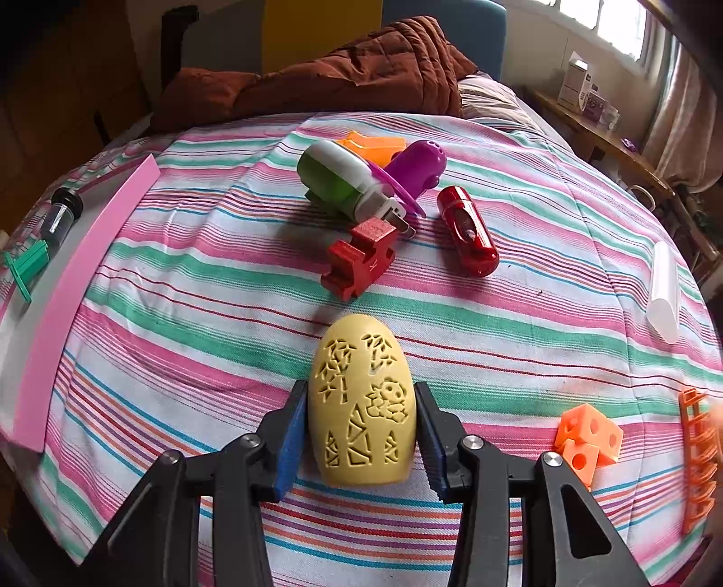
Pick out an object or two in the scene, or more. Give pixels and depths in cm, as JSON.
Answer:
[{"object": "red capsule", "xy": [470, 235], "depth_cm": 15.4}, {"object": "yellow carved egg", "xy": [362, 407], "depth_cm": 9.6}, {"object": "red block", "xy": [357, 262], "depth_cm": 12.8}]

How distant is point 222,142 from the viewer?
0.26 m

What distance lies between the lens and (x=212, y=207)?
191 mm

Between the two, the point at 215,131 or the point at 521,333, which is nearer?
the point at 521,333

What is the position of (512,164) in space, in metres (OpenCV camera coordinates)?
(0.171, -0.170, 0.244)

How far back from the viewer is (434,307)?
0.489 feet

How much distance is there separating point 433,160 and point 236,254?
14.1 cm

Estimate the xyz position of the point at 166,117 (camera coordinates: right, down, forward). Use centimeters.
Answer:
(-31.2, -32.2, 28.0)

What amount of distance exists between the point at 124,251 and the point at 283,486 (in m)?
0.23

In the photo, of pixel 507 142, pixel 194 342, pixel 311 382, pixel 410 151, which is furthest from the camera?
pixel 507 142

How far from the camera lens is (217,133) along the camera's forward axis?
0.28m

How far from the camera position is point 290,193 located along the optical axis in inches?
7.97

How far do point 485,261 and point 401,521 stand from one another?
0.465ft

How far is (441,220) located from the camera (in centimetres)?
18.8

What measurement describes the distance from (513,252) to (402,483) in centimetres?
16.7

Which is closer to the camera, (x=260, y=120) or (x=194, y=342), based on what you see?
(x=194, y=342)

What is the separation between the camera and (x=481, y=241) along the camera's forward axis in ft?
0.49

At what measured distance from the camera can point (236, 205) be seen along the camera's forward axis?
0.623ft
